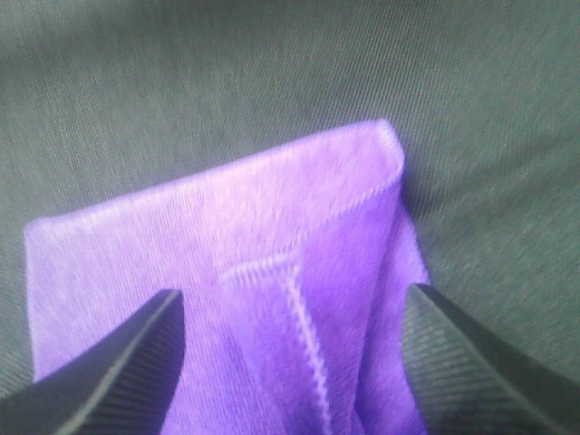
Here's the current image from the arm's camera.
By my estimate, the spot at [448, 266] is 18 centimeters from the camera.
When the spot at [44, 409] and the spot at [72, 350] are compared by camera distance, the farther is the spot at [72, 350].
The distance between the lens and the spot at [477, 289] is 18 centimeters.
The spot at [467, 198] lies at roughly 18 centimeters from the camera.
Looking through the camera, the spot at [16, 335] is about 18 centimeters away.
